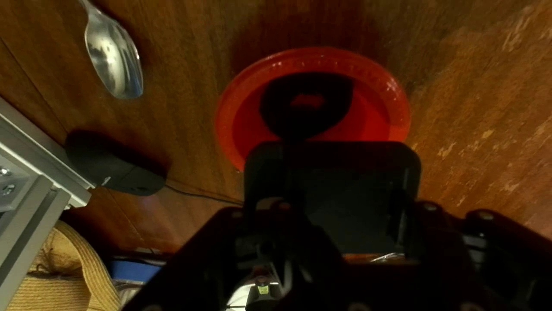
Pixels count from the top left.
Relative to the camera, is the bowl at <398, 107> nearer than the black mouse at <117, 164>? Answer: yes
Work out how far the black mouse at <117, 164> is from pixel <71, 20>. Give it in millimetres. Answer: 141 mm
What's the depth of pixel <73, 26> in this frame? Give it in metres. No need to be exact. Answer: 0.24 m
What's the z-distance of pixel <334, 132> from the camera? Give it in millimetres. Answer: 299 mm
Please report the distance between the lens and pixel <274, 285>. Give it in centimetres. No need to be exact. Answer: 55 cm
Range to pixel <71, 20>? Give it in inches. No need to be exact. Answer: 9 in
